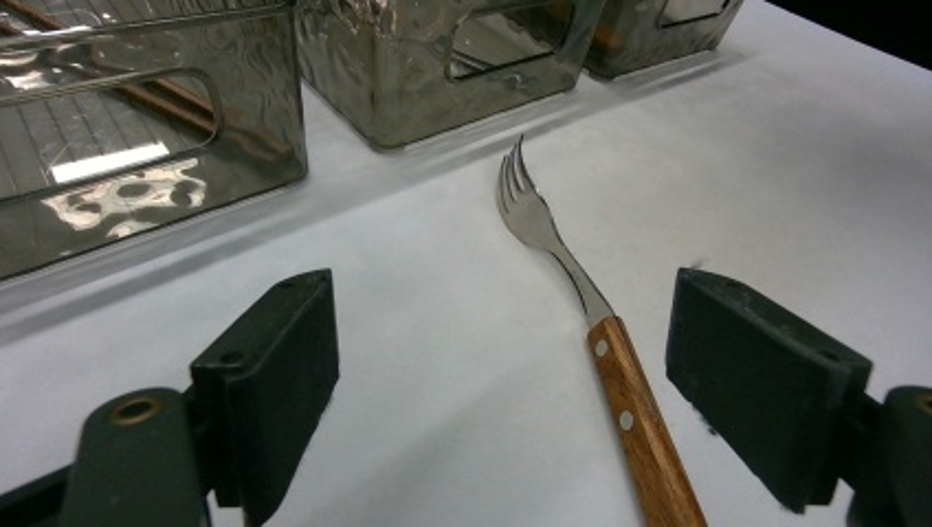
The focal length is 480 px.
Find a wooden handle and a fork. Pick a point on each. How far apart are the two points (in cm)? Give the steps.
Wooden handle: at (656, 466), depth ≈ 14.0 cm
Fork: at (645, 422), depth ≈ 14.7 cm
Offset in the image plane ≈ 1.1 cm
Depth offset = 14.7 − 14.0 = 0.7 cm
Straight-line distance = √(offset in the image plane² + depth offset²) = √(1.1² + 0.7²) = 1.3 cm
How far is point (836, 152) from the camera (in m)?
0.306
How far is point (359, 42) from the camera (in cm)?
20.2
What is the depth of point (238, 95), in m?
0.165
